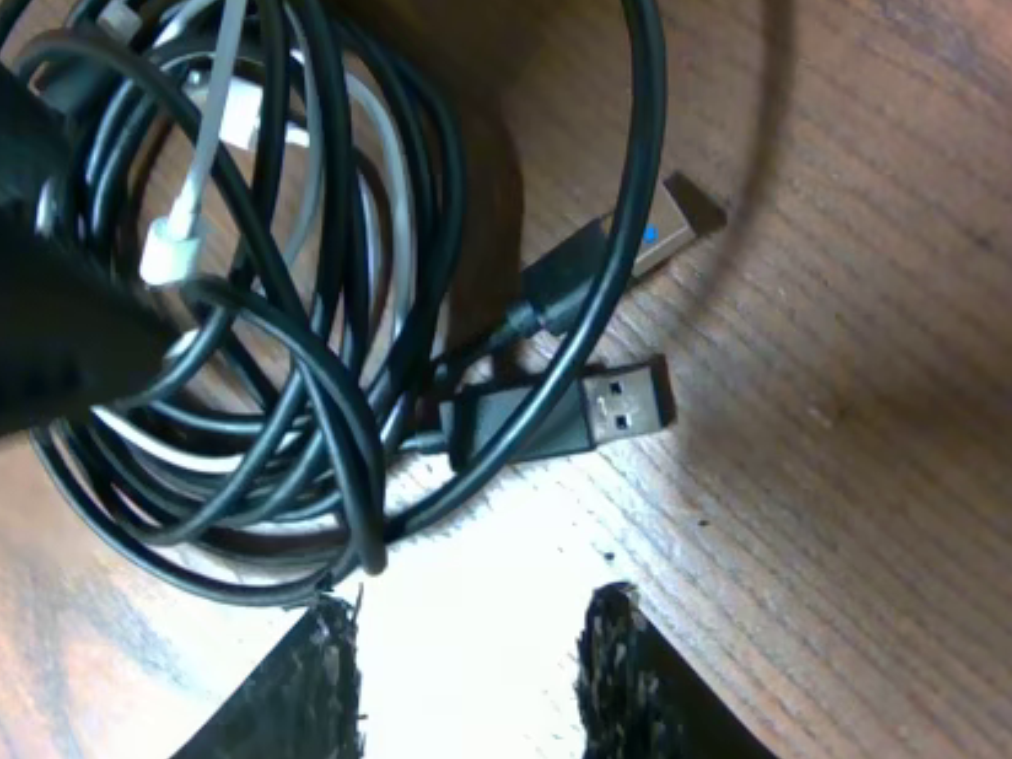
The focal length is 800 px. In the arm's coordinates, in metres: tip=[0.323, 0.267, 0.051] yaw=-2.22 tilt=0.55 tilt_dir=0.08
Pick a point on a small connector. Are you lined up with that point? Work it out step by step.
Small connector: at (612, 408)
Going straight down, the gripper lands at: (575, 556)
Error right in the image ~ 0.007 m
Error up in the image ~ 0.028 m
Image right, in the arm's axes = (cos(yaw), sin(yaw)) = (cos(-2.22), sin(-2.22)) = (-0.605, -0.797)
Image up, in the arm's axes = (-sin(yaw), cos(yaw)) = (0.797, -0.605)
Move = error right * image right + error up * image up = 0.007 * (-0.605, -0.797) + 0.028 * (0.797, -0.605) = (0.018, -0.023) m
Target = tip + move = (0.323, 0.267) + (0.018, -0.023) = (0.341, 0.244) m
Length of the move = sqrt(0.018**2 + (-0.023)**2) = 0.029 m
Lined up (within 0.02 m)? 0.029 >= 0.02, so no
